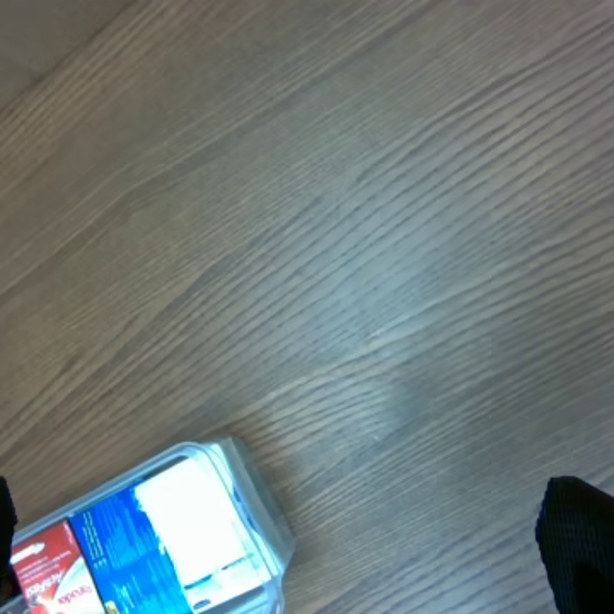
Operator: In the tool frame, where vertically is the container near (173, 543) compared with the gripper's line of pointing? (in inches) Answer in a sentence.
Robot: Viewed through the wrist-mounted camera, the container near (173, 543) is displaced vertically from the gripper's boresight by 10.9 inches down.
Operator: What's the range from the camera to the container near (173, 543)? (in inches) Answer in a sentence.
Robot: In camera coordinates, the container near (173, 543) has a depth of 17.0 inches.
Operator: Gripper needs to go left or right to reach the container near (173, 543)? Answer in a sentence.
Robot: Relative to my fingers, the container near (173, 543) is on my left.
